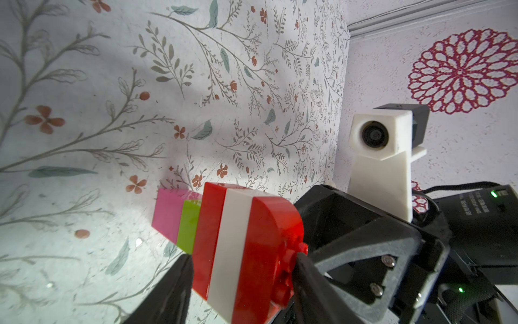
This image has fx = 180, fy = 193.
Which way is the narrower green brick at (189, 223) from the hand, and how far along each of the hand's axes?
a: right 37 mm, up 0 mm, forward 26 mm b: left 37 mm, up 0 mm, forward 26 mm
b
